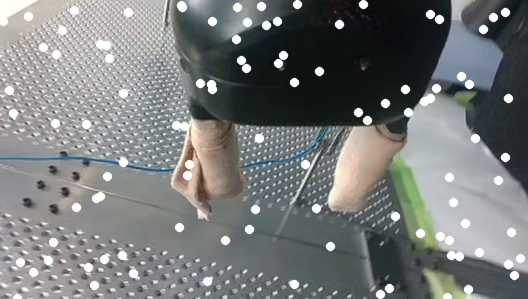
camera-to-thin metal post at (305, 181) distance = 565 millimeters
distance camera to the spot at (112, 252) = 438 millimeters
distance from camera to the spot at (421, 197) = 701 millimeters
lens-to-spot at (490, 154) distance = 949 millimeters
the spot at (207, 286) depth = 440 millimeters
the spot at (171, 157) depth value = 583 millimeters
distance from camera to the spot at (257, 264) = 483 millimeters
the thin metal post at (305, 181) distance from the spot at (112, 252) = 278 millimeters
